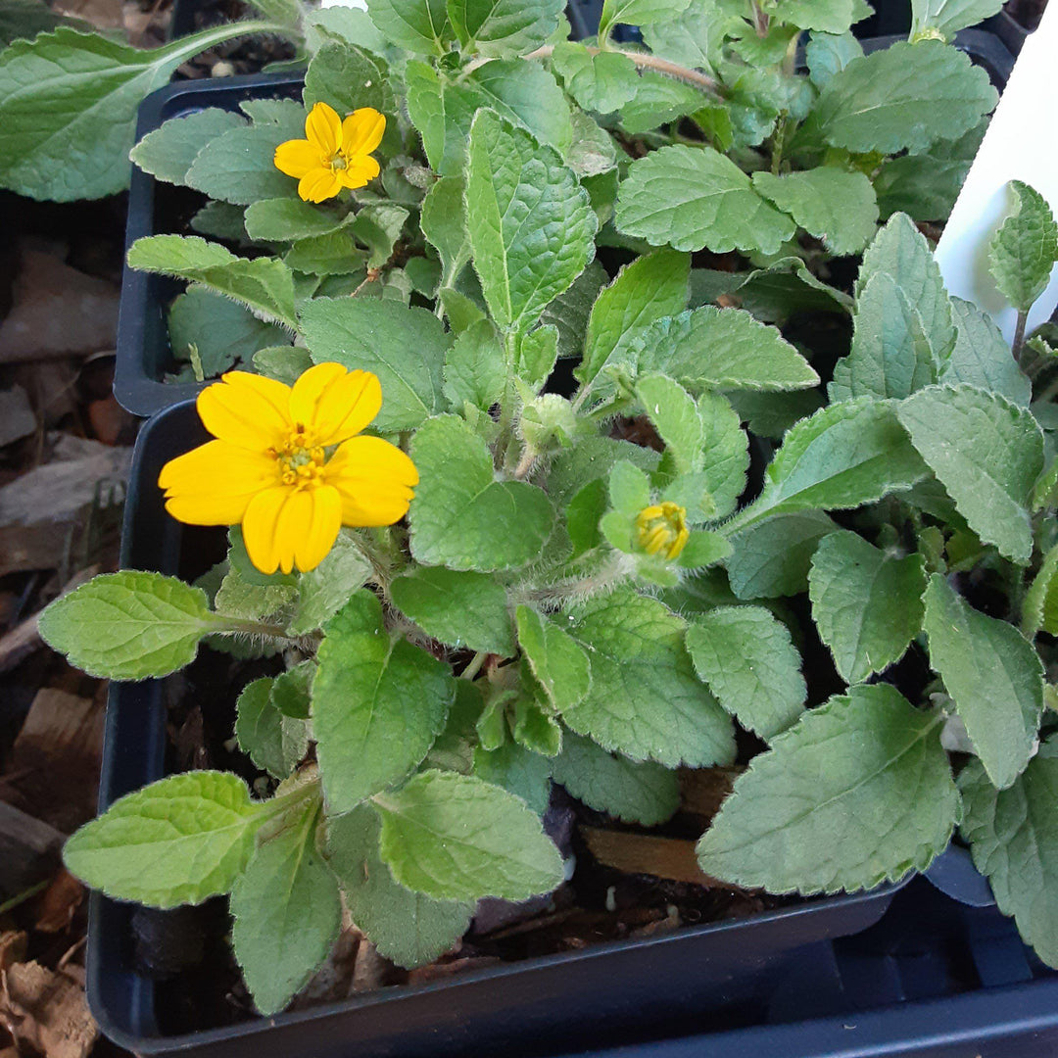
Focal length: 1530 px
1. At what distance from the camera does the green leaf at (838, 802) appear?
0.224 metres
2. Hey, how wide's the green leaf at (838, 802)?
0.026 metres
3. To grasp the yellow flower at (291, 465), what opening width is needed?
0.033 metres
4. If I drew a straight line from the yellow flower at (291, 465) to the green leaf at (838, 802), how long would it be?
0.093 metres
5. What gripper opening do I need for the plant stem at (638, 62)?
0.002 metres
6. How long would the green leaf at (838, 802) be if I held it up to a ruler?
0.039 metres
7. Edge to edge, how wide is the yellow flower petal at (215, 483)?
0.011 metres
